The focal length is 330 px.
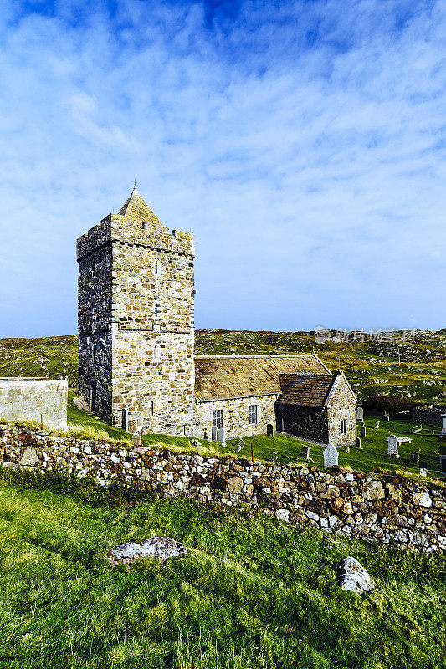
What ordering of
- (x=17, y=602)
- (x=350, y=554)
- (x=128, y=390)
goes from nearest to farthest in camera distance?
(x=17, y=602) < (x=350, y=554) < (x=128, y=390)

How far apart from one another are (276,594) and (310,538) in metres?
2.53

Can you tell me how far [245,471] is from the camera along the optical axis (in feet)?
32.1

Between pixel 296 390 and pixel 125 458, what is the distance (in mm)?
20042

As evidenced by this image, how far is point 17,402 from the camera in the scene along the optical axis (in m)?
12.6

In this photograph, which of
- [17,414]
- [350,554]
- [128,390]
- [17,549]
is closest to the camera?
[17,549]

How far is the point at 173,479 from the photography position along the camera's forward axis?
9.98m

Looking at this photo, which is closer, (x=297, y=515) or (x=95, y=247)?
(x=297, y=515)

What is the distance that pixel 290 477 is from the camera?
31.3ft

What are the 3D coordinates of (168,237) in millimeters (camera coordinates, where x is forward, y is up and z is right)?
(21406, 6334, -3565)

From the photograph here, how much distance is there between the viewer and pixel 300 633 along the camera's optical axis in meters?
5.37

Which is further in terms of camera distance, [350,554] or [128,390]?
[128,390]

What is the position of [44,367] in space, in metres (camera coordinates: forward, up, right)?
(63.78, -6.45, -34.81)

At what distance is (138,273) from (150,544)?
51.9 feet

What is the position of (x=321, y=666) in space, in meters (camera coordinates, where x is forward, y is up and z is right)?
(4.79, -4.87, 1.45)

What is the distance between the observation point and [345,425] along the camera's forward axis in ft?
86.2

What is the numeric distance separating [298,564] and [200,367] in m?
20.1

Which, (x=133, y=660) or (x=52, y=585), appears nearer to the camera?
(x=133, y=660)

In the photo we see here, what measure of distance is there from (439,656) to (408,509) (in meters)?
3.66

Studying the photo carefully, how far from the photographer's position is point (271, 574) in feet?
22.3

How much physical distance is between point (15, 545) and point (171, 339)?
15.4 m

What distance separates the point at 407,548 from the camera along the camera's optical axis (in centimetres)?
843

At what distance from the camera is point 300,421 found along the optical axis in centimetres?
2666
